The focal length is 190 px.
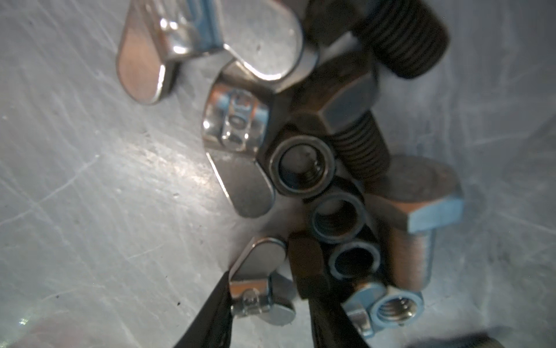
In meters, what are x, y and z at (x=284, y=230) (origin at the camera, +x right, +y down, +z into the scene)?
(0.006, 0.025, 0.085)

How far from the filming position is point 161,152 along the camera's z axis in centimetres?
7.3

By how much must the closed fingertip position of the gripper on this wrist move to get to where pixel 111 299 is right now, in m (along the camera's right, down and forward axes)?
(-0.086, 0.016, 0.011)

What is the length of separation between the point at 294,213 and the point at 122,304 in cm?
10.9

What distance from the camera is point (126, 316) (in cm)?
11.1

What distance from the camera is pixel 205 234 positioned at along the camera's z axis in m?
0.087

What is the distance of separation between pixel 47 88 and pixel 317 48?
3.49 inches

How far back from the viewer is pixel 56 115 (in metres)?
0.068

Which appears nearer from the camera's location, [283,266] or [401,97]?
[401,97]

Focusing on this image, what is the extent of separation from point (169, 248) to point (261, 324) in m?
0.067

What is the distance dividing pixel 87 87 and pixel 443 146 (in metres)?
0.124

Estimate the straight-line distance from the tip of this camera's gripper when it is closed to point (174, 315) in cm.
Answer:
6.2

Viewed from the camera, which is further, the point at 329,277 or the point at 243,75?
the point at 329,277

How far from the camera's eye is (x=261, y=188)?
6.3 cm

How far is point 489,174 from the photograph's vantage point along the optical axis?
73 millimetres

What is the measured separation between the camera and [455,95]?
63 millimetres

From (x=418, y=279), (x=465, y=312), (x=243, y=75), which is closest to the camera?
(x=243, y=75)

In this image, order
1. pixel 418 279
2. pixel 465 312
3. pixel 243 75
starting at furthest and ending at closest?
pixel 465 312, pixel 418 279, pixel 243 75

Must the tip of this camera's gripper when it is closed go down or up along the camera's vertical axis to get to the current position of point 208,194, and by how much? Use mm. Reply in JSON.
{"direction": "up", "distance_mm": 41}

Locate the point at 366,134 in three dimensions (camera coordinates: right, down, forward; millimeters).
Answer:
(26, -9, 53)

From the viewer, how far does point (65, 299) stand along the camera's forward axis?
0.107 meters

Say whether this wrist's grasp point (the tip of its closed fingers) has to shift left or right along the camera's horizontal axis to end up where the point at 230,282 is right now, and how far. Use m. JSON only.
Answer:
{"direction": "left", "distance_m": 0.017}

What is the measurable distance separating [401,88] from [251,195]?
0.190 feet

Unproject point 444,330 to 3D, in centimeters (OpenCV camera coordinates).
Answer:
(9.8, 8.5, 11.0)

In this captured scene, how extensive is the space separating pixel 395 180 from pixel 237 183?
0.049 m

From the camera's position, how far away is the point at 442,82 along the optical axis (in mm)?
62
